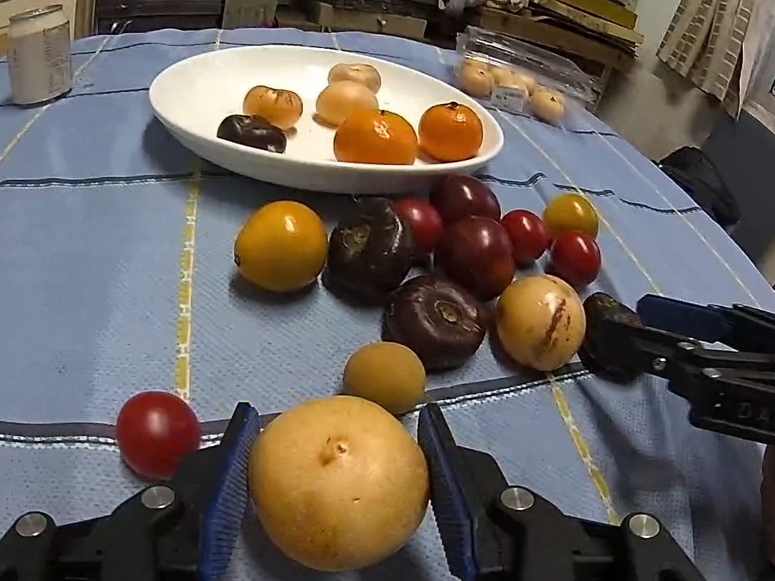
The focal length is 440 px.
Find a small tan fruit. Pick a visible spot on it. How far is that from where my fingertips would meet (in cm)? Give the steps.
Where the fingertips would meet: pixel (339, 417), depth ≈ 13.1 cm
Small tan fruit: pixel (383, 377), depth ≈ 14.6 cm
Forward = object depth − fingertip depth = 14.6 − 13.1 = 1.5 cm
Right of the fingertips ≈ 1.5 cm
Down from the fingertips ≈ -0.9 cm
Total distance = √(forward² + right² + down²) = √(1.5² + 1.5² + (-0.9)²) = 2.3 cm
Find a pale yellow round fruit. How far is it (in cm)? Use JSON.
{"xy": [337, 488], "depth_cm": 8.8}
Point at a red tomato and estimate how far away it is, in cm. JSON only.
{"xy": [156, 432], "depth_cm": 11.8}
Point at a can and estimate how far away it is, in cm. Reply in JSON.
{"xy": [39, 57], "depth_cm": 27.8}
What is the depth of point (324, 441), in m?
0.10
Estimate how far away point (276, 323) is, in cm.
18.3
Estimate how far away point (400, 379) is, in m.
0.15
